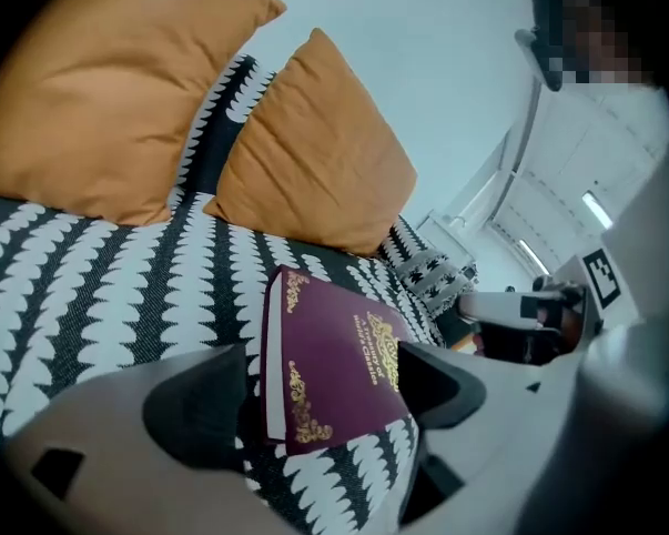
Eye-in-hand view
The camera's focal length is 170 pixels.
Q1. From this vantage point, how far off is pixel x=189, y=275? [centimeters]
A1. Close to 13.5 centimeters.

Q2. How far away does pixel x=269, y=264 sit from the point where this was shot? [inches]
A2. It's 9.0 inches away.

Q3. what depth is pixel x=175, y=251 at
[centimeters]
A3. I'd say 14.1 centimeters.

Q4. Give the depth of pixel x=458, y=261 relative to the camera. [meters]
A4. It's about 1.057 meters away.

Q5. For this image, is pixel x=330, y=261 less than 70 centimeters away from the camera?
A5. yes

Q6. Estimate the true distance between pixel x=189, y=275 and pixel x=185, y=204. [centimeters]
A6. They're about 17.5 centimeters apart.

